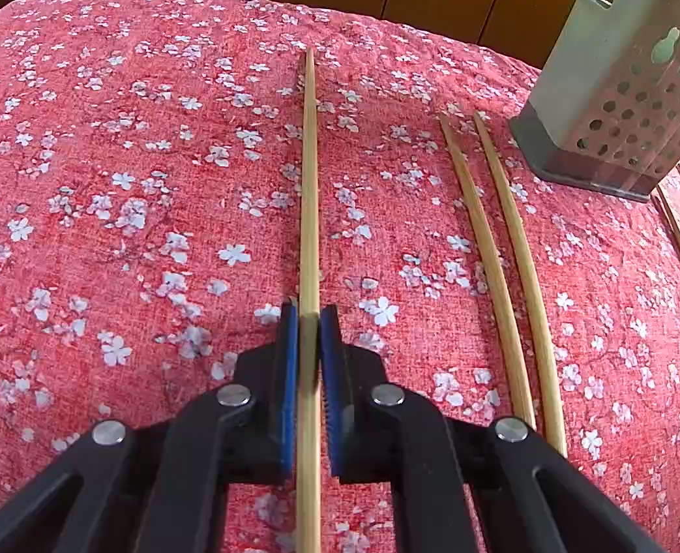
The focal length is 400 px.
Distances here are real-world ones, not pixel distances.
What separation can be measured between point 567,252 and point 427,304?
3.61 inches

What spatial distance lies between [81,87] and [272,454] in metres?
0.21

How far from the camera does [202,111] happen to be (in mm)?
173

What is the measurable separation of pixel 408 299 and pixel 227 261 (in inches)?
2.60

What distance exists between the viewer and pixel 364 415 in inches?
3.19

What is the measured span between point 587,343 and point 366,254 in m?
0.11

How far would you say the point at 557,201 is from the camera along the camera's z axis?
7.89 inches

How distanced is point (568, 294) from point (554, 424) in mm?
67

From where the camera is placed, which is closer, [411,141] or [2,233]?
[2,233]

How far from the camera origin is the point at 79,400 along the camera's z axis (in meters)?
0.10

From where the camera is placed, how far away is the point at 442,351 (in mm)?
137

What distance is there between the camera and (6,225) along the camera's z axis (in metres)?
0.12

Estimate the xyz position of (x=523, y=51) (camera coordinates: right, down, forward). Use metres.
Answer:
(0.707, -0.804, 1.208)

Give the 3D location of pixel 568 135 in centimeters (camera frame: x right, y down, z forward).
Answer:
(12.7, -7.1, 18.4)

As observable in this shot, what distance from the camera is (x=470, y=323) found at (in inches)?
5.73

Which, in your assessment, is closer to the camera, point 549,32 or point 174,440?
point 174,440

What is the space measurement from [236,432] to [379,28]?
0.971 ft

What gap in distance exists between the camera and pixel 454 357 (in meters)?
0.14

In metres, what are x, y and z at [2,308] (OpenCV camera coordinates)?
(-0.116, 0.016, 0.102)

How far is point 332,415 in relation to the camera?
80 millimetres

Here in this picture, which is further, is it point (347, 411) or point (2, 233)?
point (2, 233)

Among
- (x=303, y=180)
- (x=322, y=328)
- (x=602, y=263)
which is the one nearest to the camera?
(x=322, y=328)

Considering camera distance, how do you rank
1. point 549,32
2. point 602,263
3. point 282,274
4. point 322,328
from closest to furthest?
point 322,328
point 282,274
point 602,263
point 549,32
